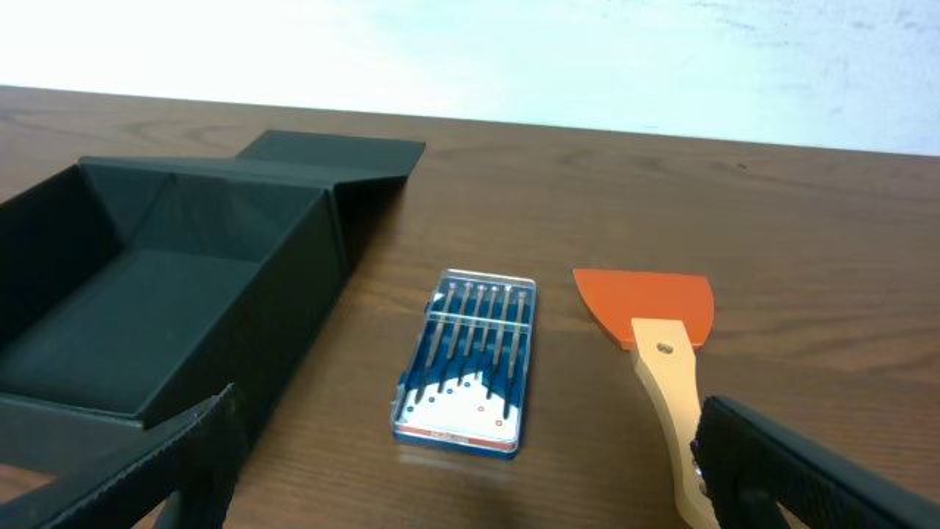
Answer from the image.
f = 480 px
Please report the left/right offset of the pale wooden handle from the gripper.

Right by 12.1 centimeters

If the hand keeps moving straight where it points, how far until the fingertips are level with the orange scraper?

~22.3 centimeters

Need the left-right offset of the orange scraper wrt the fingertips.

Right by 13.0 centimeters

What distance along the pointing axis separates the jaws from the pale wooden handle?

~17.1 centimeters

